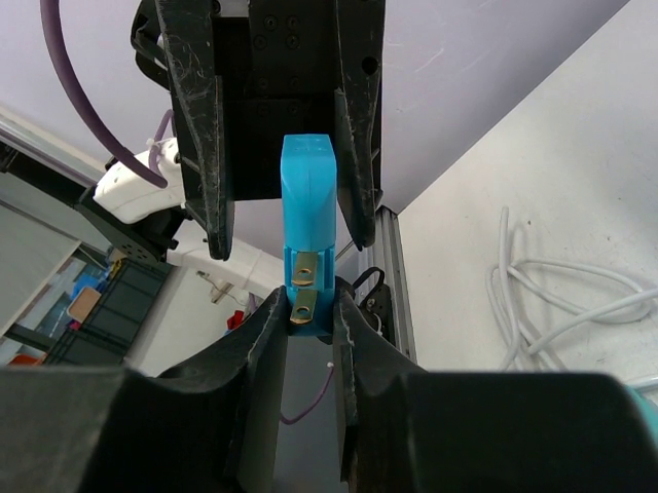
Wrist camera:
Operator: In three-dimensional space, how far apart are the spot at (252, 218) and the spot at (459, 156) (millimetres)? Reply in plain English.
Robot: The estimated distance from the spot at (459, 156) to the spot at (252, 218) is 451 mm.
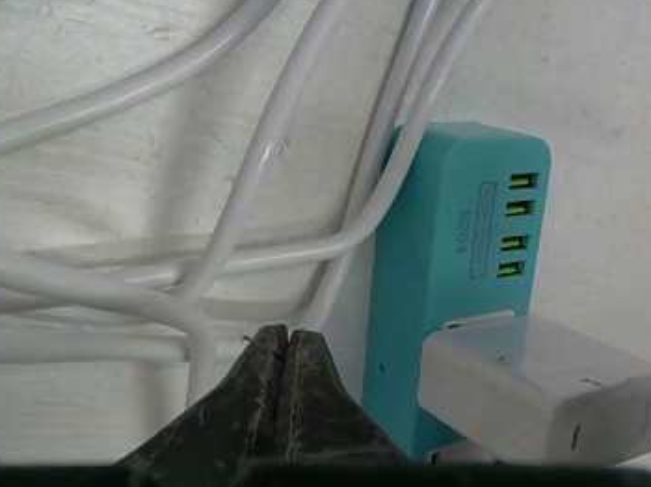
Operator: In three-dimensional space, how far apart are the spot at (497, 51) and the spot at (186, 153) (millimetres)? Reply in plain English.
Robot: The estimated distance from the spot at (186, 153) to the spot at (497, 51) is 122 mm.
